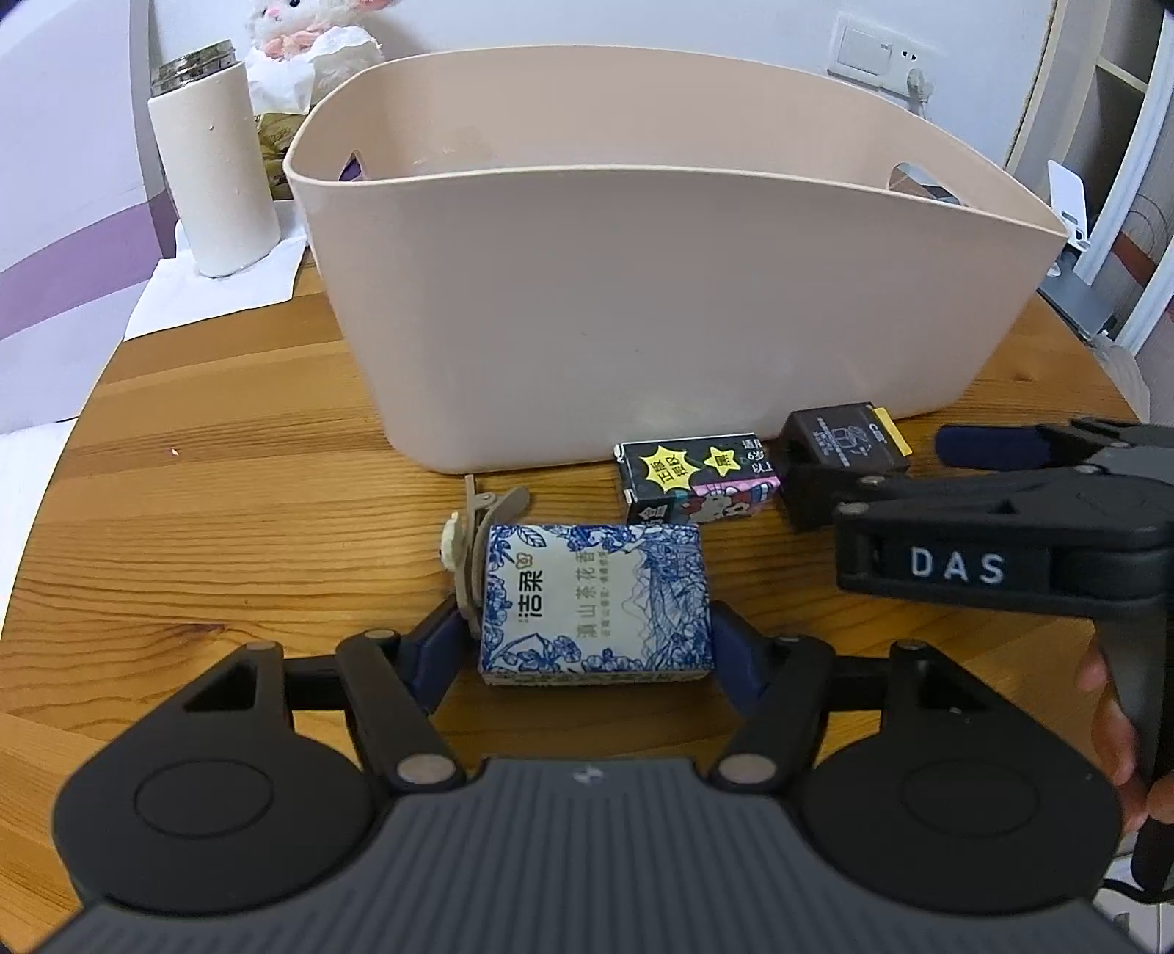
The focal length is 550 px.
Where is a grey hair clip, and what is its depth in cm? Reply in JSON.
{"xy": [470, 547], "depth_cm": 15.6}
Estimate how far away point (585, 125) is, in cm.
26.2
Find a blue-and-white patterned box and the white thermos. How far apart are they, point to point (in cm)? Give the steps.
Blue-and-white patterned box: pixel (595, 606), depth ≈ 14.4 cm
White thermos: pixel (213, 162), depth ≈ 22.5 cm
Difference across the image ≈ 31.4 cm
Depth difference = 22.5 - 14.4 = 8.1 cm
Distance = √(difference across the image² + depth difference²) = √(31.4² + 8.1²) = 32.4 cm
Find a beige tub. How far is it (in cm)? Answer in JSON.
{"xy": [661, 294], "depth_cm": 13.3}
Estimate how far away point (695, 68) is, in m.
0.243
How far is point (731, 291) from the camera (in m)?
0.136
